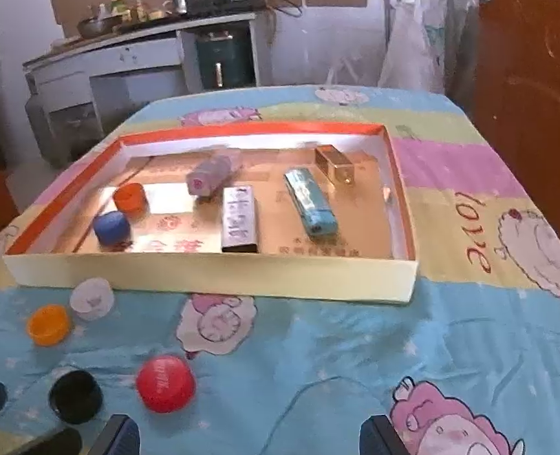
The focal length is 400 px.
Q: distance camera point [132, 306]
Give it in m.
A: 0.245 meters
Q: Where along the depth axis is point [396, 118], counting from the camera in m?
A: 0.523 meters
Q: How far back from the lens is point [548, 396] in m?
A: 0.168 meters
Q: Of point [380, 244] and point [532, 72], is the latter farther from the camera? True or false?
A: true
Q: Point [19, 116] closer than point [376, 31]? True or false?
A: false
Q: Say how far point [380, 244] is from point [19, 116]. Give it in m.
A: 2.944 meters
